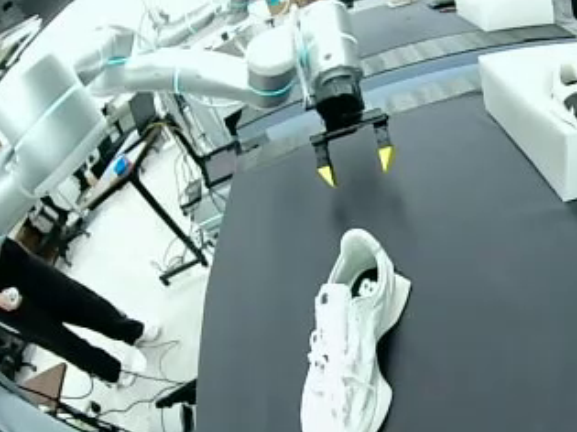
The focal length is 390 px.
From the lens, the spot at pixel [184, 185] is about 338.4 cm away.
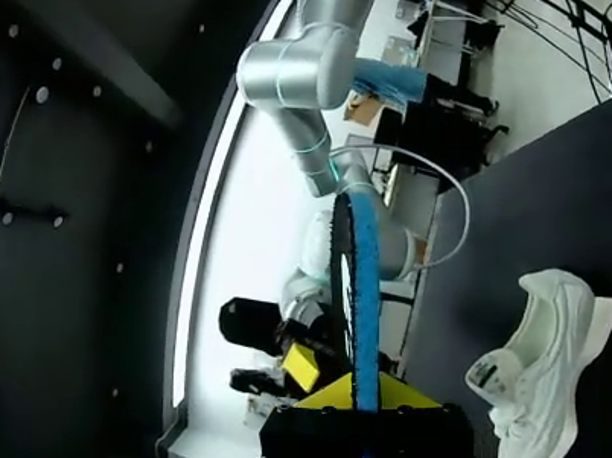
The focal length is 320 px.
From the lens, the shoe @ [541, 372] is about 23.8 cm away.
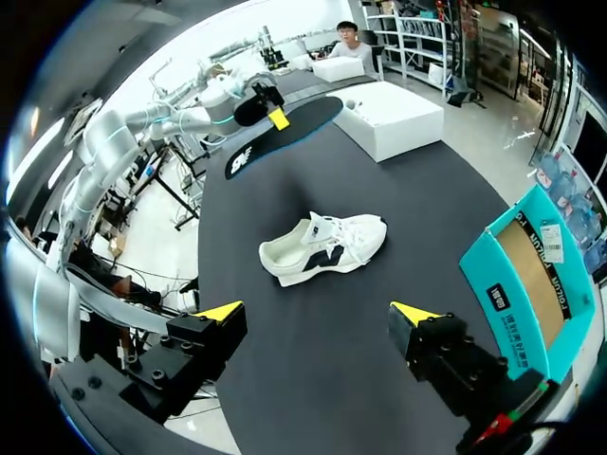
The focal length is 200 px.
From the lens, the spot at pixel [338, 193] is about 57.5 cm away.
